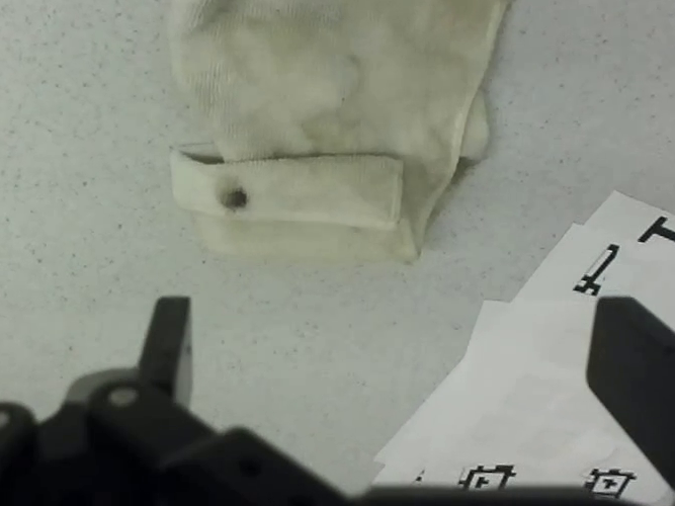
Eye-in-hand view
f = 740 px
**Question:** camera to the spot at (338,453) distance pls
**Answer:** 60 centimeters.

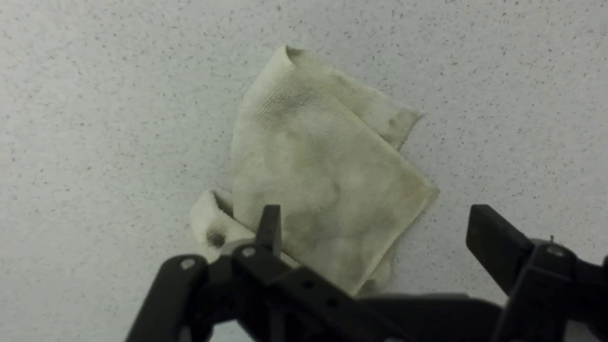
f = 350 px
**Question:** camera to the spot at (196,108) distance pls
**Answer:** 25 centimeters.

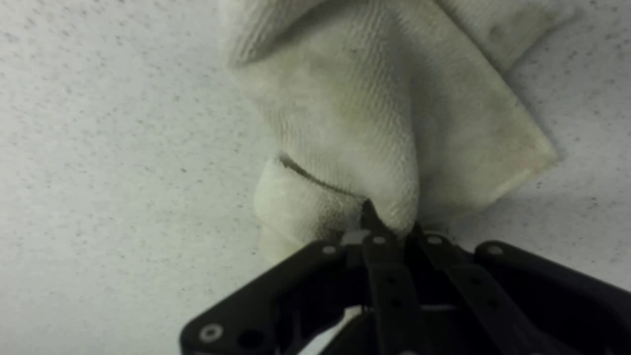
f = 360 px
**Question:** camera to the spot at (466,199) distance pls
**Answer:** 18 centimeters.

